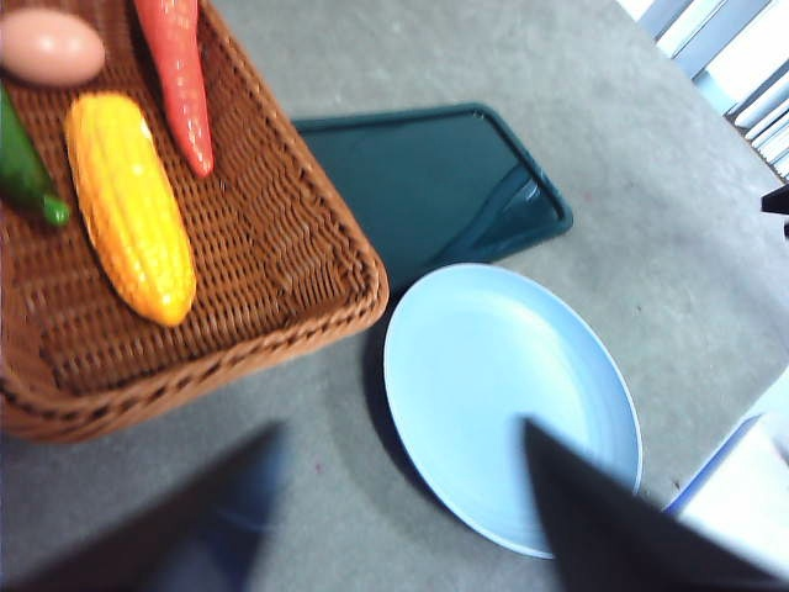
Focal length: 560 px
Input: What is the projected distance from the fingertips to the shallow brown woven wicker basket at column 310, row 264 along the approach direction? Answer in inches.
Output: ~8.7 inches
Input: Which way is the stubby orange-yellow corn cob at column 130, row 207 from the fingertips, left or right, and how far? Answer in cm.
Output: left: 13.7 centimetres
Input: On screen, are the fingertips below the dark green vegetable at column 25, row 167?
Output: yes
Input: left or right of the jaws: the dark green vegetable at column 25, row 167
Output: left
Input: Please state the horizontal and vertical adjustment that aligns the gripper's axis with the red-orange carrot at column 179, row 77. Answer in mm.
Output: left: 141 millimetres, then up: 76 millimetres
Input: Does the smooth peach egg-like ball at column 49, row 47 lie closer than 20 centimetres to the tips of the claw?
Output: no
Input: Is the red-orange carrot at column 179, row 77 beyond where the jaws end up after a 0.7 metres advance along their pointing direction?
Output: no
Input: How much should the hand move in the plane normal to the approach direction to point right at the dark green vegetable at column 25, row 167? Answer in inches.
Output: left: 7.7 inches, then up: 1.3 inches
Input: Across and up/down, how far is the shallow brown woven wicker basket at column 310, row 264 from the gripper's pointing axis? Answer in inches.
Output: left: 2.3 inches, then down: 1.2 inches
